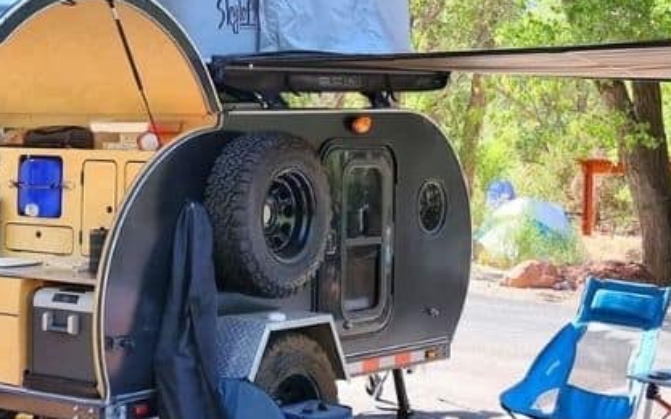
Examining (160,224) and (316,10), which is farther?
(316,10)

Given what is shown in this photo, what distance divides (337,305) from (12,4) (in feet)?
9.26

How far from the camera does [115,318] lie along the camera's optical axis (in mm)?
6693

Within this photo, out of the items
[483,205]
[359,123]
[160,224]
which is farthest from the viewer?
[483,205]

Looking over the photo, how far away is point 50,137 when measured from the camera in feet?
25.7

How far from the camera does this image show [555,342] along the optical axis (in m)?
7.99

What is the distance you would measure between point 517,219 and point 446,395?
10.8 meters

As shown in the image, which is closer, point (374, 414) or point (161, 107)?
point (161, 107)

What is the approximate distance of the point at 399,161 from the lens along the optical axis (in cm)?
863

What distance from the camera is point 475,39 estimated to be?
2312cm

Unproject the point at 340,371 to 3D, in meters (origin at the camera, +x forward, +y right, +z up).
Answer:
(7.91, 0.03, -0.87)

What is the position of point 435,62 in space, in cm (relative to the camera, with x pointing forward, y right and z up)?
(750, 51, 75)

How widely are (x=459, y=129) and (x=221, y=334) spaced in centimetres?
1910

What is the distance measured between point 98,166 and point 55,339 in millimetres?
1037

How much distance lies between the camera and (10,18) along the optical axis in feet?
19.7

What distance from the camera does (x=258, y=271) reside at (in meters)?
7.17

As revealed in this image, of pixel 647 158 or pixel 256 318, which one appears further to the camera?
pixel 647 158

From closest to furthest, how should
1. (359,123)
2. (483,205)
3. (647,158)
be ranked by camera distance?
(359,123)
(647,158)
(483,205)

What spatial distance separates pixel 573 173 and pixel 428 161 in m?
25.2

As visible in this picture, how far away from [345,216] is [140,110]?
131 centimetres

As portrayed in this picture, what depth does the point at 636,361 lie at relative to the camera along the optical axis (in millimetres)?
7499

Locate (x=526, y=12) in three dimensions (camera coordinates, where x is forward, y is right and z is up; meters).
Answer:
(19.55, 2.54, 2.61)

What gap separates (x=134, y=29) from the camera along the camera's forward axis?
7299 millimetres
